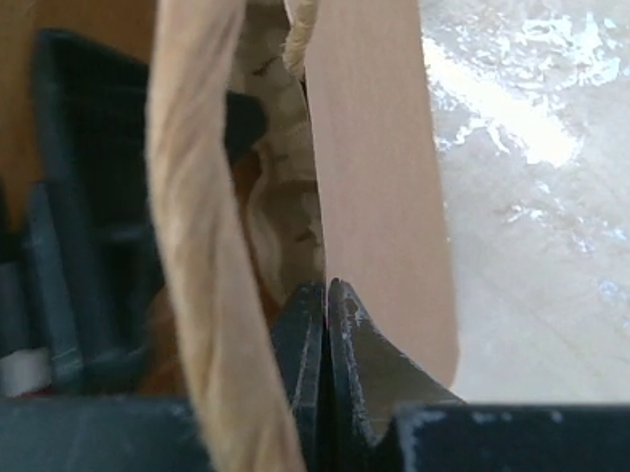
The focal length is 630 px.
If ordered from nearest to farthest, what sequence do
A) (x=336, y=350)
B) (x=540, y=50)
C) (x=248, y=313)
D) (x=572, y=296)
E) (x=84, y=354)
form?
(x=248, y=313)
(x=336, y=350)
(x=84, y=354)
(x=540, y=50)
(x=572, y=296)

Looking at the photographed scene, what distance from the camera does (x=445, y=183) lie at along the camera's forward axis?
1.401 feet

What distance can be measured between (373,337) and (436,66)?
343 mm

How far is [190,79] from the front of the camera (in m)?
0.074

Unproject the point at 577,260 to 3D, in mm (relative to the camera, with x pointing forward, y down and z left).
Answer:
(424, 17, -178)

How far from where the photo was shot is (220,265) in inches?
2.65

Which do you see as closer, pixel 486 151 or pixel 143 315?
pixel 143 315

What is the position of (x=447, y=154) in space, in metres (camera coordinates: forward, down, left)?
(0.423, -0.055, -0.089)

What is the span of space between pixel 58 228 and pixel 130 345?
0.033 metres

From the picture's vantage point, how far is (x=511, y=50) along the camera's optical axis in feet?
1.326

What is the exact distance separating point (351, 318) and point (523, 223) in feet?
1.117

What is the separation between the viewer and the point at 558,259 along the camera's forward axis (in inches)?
16.75

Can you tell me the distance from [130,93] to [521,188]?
30.4 cm

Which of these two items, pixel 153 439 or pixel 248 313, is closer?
pixel 153 439

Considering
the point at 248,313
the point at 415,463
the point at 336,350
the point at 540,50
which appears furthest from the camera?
the point at 540,50

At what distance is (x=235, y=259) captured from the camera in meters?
0.069

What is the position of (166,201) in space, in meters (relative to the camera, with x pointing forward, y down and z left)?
(0.069, -0.004, 0.016)

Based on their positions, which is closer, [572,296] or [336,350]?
[336,350]

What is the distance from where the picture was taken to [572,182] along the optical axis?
1.360ft

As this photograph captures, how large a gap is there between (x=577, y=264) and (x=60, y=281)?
1.201ft

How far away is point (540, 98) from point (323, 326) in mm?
347

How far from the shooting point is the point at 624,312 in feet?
1.397

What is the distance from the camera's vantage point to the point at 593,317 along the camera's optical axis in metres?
0.429
